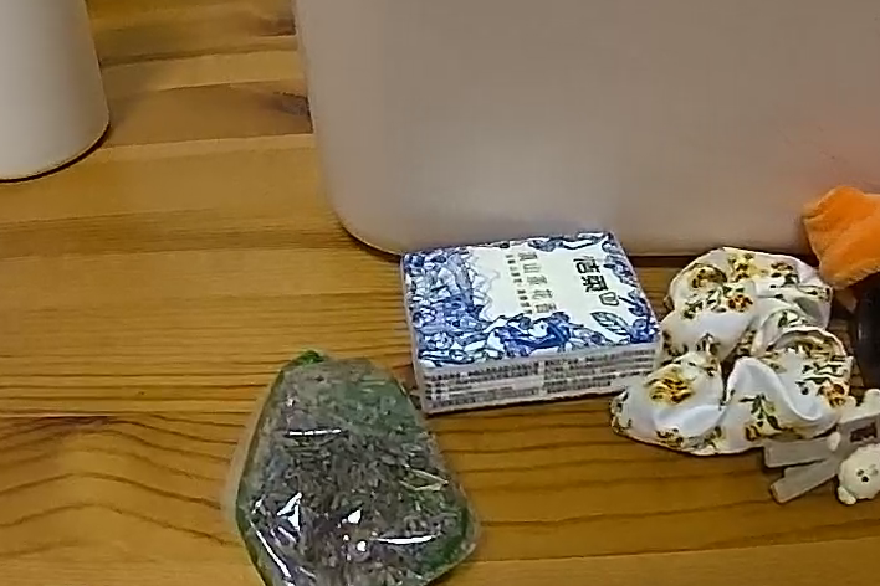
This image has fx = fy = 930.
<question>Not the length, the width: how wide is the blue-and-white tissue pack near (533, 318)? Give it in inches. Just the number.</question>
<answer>2.4</answer>
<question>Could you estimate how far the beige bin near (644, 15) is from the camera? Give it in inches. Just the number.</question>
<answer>8.0</answer>
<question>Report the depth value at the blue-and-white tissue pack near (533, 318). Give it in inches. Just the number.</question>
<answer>8.9</answer>
